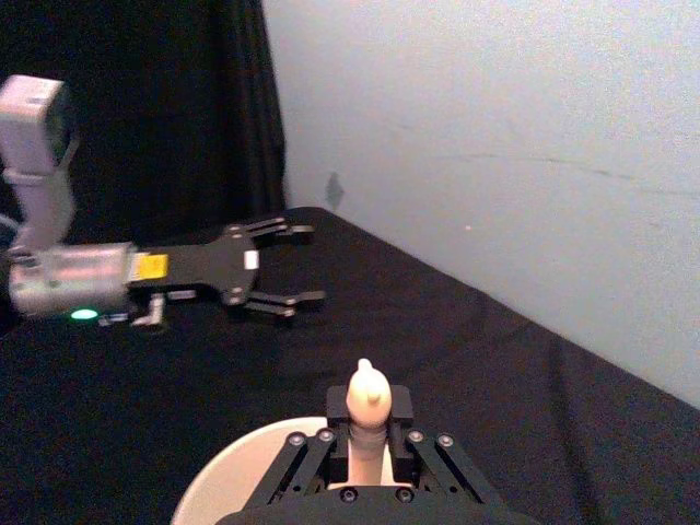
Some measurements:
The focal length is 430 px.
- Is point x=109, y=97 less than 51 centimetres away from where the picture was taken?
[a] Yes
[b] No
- [b]
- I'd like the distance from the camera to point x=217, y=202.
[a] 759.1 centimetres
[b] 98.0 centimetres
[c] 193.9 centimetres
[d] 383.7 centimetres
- [b]
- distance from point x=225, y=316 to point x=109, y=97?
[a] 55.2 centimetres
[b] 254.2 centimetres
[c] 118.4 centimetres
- [a]
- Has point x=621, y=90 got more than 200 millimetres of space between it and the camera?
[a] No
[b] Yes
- [b]
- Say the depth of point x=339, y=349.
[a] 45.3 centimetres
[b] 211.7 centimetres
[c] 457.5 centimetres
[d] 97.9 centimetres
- [a]
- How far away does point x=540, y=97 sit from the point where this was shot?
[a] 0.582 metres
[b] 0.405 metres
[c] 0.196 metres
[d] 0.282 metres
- [b]
